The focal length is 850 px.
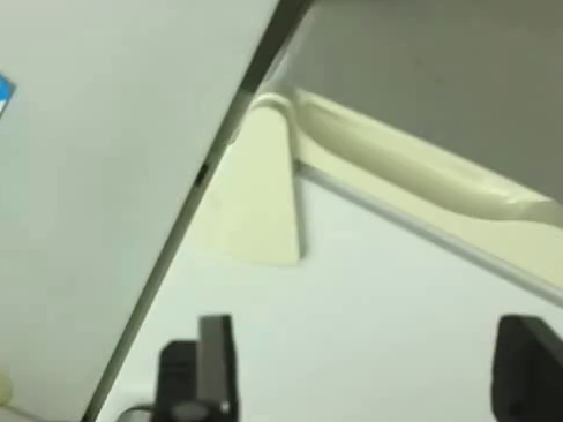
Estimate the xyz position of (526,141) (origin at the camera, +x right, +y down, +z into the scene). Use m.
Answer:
(0.160, -0.045, 0.576)

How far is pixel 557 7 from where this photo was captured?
2.943 feet

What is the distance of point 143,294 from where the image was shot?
0.83 meters

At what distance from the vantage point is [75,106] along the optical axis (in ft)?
2.43

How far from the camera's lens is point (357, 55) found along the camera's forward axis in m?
0.59

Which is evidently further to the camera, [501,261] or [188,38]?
[188,38]

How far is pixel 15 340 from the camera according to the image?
90.1 centimetres

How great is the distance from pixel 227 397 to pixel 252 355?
48.0cm

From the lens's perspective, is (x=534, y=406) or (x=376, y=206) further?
(x=376, y=206)

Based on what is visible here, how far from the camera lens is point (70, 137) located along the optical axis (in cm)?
75.7

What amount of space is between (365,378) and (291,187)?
165 millimetres

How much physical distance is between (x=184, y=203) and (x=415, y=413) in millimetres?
291

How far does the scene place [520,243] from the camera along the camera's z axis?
504 mm

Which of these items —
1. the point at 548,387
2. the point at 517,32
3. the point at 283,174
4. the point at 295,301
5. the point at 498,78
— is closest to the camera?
the point at 548,387

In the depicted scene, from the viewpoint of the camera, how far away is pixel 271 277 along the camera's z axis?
56.4 centimetres

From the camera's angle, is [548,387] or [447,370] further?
[447,370]

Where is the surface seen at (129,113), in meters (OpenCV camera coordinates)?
(-0.132, -0.084, 0.734)

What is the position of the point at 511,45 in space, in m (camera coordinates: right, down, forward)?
(0.189, -0.136, 0.733)

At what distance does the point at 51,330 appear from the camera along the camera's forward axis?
0.88 m

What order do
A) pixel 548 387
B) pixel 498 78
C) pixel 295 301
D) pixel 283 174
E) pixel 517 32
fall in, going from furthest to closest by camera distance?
pixel 517 32 → pixel 498 78 → pixel 295 301 → pixel 283 174 → pixel 548 387

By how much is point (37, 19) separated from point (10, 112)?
0.10 metres

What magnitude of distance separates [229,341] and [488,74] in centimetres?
54.7

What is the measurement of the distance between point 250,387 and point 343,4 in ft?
0.99
